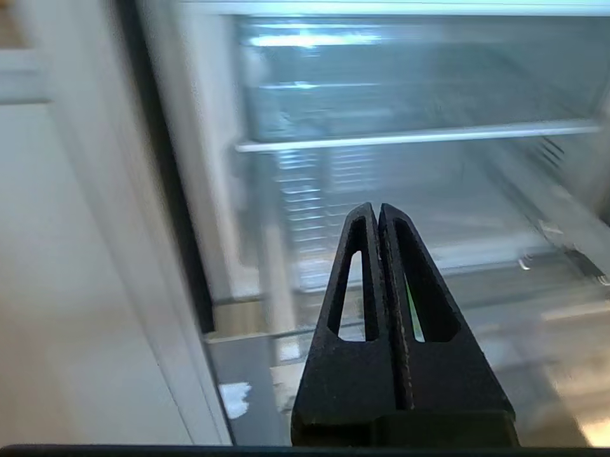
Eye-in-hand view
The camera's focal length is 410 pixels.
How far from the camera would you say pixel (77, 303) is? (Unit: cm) Roughly 60.2 cm
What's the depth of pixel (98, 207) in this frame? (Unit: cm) Roughly 52.0 cm
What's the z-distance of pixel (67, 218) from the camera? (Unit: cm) Roughly 52.1 cm
